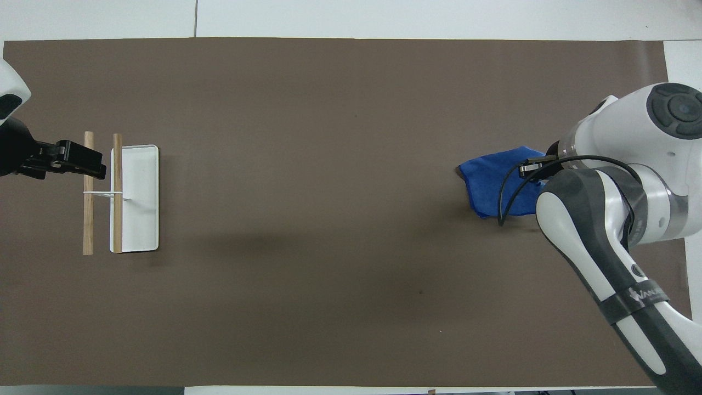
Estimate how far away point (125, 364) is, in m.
0.81
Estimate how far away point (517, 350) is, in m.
0.82
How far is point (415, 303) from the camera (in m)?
0.84
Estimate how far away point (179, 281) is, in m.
0.83
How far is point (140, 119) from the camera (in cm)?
88.0
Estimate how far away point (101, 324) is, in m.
0.82
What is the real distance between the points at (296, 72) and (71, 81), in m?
0.54
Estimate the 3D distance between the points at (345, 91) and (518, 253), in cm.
54.3
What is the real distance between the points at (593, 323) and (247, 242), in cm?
78.8
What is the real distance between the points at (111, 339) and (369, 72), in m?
0.83
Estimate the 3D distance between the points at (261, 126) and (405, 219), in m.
0.40
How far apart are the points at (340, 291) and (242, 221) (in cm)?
27.1
